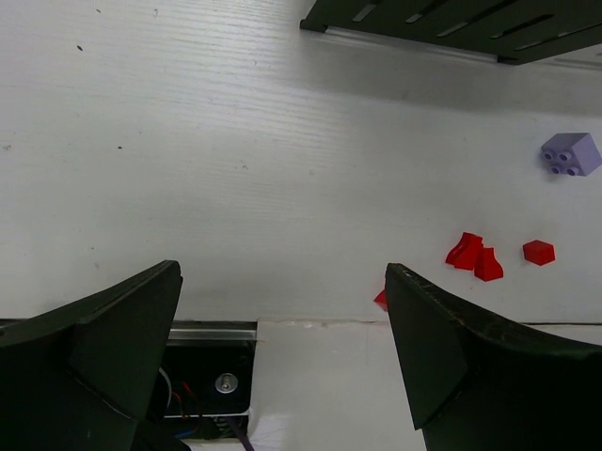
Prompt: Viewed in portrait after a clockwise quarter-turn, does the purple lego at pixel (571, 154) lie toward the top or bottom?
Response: Bottom

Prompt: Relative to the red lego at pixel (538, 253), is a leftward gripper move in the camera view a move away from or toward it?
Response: Away from

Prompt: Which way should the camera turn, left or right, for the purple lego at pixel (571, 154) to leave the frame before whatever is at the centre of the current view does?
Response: Left

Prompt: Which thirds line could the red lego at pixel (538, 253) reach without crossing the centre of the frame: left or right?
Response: Right

